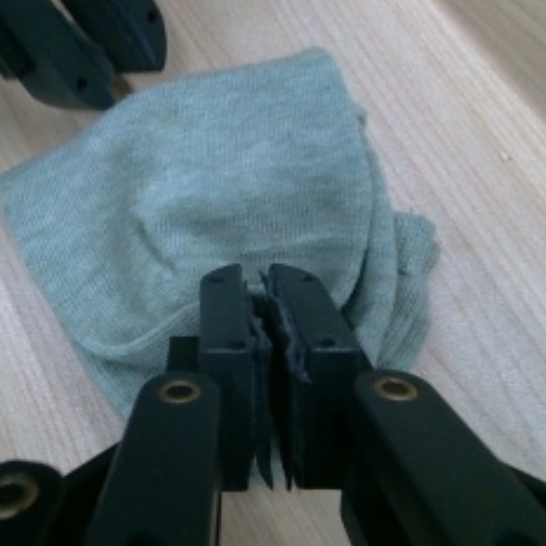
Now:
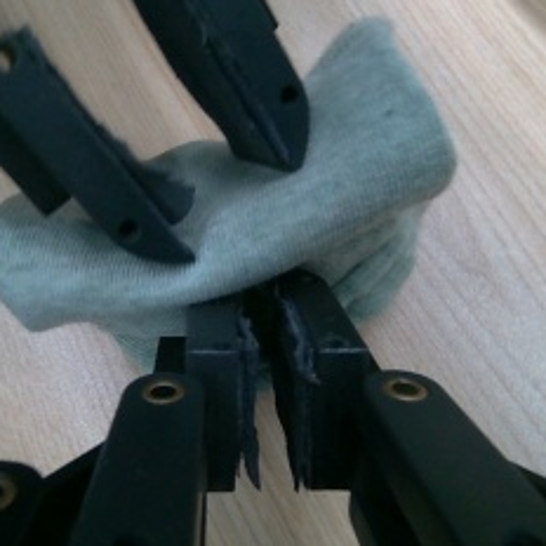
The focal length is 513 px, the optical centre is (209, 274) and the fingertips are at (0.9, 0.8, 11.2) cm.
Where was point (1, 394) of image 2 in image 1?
out of view
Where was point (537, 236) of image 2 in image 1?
[445, 219]
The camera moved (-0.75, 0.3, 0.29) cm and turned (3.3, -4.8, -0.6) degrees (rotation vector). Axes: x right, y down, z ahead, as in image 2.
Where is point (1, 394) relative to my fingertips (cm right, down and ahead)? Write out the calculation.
Same point in image 1: out of view, so can't triangulate
Estimated depth ≈ 12.5 cm
Right of the camera = (x - centre x) * depth / focal length = (1 - 209) * 12.5 / 513 = -5.1 cm
Down from the camera = (y - centre y) * depth / focal length = (394 - 274) * 12.5 / 513 = 2.9 cm
Offset = (right, down, depth) - fingertips = (-5.1, 2.9, 12.5) - (0.9, 0.8, 11.2) = (-6.0, 2.1, 1.3) cm
Is that point where the fingertips would close? no
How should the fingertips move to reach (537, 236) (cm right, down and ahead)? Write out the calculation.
Same point in image 1: (445, 219)
Lens distortion: small
Corrected for the turn = (445, 219) rotated by (-3.3, 4.8, 0.6) degrees = (499, 250)
Shift in x = 499 - 537 = -38 px
Pixels from centre = 499 - 209 = 290 px
Depth = (focal length * move right - pixels from centre * move ahead) / shift = (513 * (-0.75) - 290 * 0.29) / (-38) = (-384.75 - 84.1) / (-38) = -468.85 / (-38) = 12.3 cm
Right of the camera = (x - centre x) * depth / focal length = (537 - 209) * 12.3 / 513 = 7.9 cm
Down from the camera = (y - centre y) * depth / focal length = (236 - 274) * 12.3 / 513 = -0.9 cm
Offset = (right, down, depth) - fingertips = (7.9, -0.9, 12.3) - (0.9, 0.8, 11.2) = (7.0, -1.7, 1.1) cm
Is that point where the fingertips would close? no
